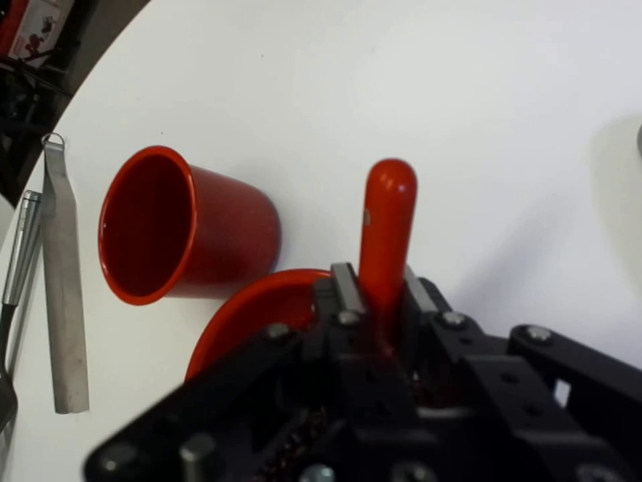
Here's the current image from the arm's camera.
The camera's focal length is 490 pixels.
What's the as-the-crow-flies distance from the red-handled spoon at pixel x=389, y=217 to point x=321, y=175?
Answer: 0.172 meters
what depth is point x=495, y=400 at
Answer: 0.095 meters
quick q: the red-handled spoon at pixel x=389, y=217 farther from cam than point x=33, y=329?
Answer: nope
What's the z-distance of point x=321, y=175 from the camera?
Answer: 0.306 meters
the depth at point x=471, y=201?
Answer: 0.253 meters
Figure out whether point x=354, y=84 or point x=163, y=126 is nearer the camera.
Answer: point x=354, y=84
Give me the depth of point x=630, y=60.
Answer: 0.221 meters
